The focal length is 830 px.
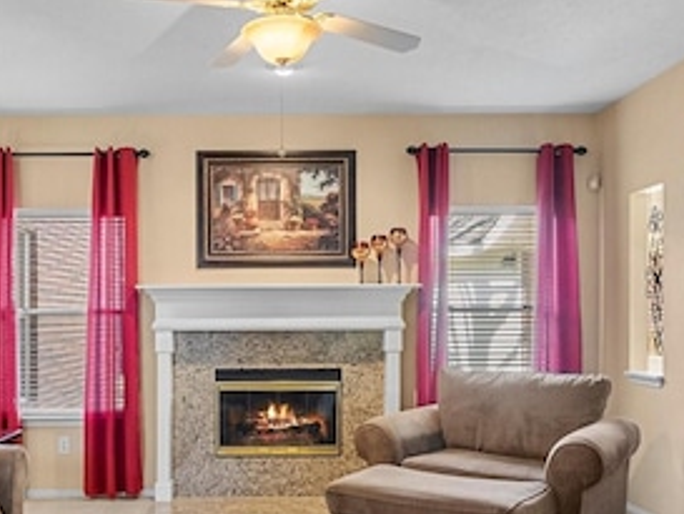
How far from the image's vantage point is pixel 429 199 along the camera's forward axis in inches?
236

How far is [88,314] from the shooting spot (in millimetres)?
5681

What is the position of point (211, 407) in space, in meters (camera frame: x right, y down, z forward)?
(-0.93, 1.07, 5.70)

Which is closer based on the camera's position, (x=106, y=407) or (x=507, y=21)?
(x=507, y=21)

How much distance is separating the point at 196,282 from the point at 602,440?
296 centimetres

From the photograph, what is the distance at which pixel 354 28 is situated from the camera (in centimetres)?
332

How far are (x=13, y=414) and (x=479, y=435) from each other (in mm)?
3178

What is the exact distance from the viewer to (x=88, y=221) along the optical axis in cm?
588

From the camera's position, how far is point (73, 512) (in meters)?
5.20

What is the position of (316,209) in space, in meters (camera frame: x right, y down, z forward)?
(-0.20, -0.33, 6.00)

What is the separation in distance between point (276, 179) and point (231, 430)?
1.82 m

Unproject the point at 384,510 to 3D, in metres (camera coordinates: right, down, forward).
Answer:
(0.20, 1.26, 4.06)

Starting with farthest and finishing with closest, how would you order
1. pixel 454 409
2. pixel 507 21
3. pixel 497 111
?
pixel 497 111 > pixel 454 409 > pixel 507 21

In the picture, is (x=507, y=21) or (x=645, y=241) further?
(x=645, y=241)

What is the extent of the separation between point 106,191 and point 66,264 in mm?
623

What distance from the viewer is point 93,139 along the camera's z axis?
5883mm

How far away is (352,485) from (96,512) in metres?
2.04

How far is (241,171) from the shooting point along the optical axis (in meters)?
5.95

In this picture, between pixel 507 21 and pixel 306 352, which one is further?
pixel 306 352

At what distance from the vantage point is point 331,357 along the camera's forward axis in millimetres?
5810

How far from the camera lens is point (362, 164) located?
605cm

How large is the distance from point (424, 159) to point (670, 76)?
64.1 inches

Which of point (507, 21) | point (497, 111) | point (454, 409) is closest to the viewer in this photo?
point (507, 21)
